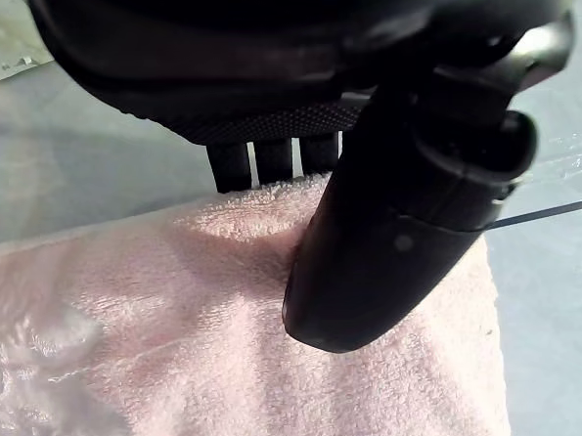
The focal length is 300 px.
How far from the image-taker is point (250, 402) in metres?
0.116

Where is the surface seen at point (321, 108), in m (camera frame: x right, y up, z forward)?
(0.006, 0.023, 0.062)

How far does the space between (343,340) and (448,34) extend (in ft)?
0.250

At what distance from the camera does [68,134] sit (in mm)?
281

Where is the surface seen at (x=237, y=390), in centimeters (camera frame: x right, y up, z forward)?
(-2.1, -6.8, 11.6)

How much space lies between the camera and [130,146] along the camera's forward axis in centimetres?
27.5

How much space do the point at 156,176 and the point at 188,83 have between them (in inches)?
9.58

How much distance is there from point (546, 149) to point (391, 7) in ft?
0.996

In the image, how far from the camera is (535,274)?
23.9 cm

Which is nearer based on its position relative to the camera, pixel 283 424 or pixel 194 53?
pixel 194 53

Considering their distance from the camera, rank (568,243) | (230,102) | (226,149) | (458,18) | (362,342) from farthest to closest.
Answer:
(568,243) → (226,149) → (362,342) → (230,102) → (458,18)

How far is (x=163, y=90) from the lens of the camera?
5.5 centimetres

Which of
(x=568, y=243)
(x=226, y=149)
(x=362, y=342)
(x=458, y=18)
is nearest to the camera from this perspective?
(x=458, y=18)

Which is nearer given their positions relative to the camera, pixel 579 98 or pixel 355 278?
pixel 355 278

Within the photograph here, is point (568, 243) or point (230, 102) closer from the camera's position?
point (230, 102)

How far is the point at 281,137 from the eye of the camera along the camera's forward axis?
0.082 m

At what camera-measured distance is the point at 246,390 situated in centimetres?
11.6

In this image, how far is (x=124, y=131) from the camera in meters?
0.275

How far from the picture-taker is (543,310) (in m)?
0.239

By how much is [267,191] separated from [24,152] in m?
0.297

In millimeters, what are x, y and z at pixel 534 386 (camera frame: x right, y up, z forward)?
(207, -143, 238)

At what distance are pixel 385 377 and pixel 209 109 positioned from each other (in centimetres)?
11.6

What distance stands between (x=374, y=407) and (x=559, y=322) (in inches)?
9.01
